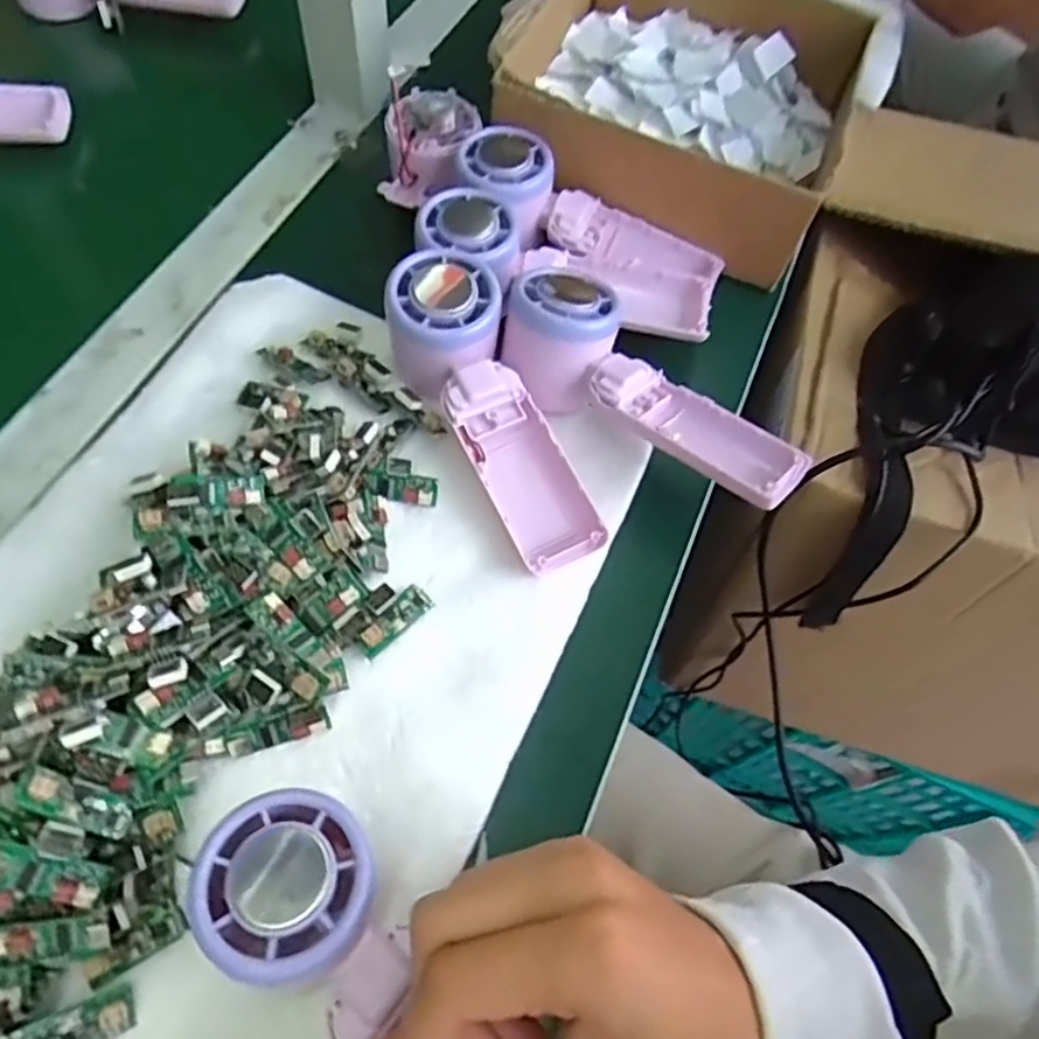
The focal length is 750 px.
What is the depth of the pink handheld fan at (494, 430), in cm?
37.0
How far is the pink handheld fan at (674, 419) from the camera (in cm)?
36.0
